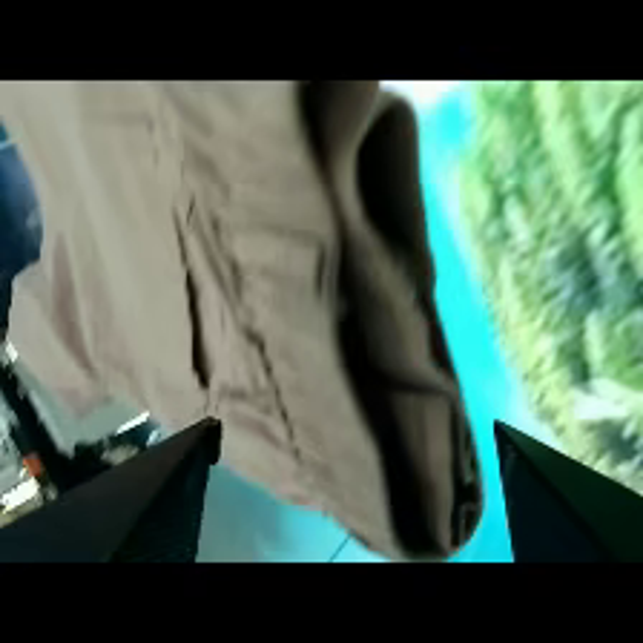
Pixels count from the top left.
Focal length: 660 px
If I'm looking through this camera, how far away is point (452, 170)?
20.9 cm
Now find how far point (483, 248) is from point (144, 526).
14.1 cm
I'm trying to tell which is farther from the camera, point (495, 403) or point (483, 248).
point (495, 403)
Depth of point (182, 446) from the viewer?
14.6 cm
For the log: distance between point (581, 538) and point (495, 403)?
14.2 cm
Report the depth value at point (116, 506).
11.6 cm
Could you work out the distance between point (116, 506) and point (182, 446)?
3.2 cm
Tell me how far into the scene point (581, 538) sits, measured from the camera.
11.8 cm
